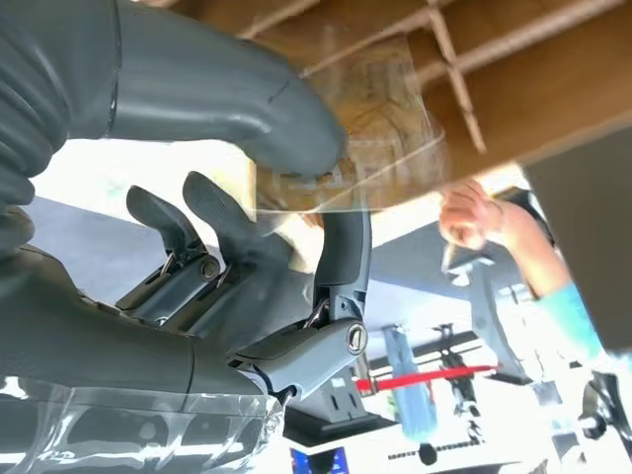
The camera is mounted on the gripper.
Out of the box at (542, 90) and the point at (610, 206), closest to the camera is the box at (542, 90).
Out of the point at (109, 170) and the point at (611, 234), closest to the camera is the point at (611, 234).
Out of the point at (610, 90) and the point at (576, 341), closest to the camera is the point at (610, 90).
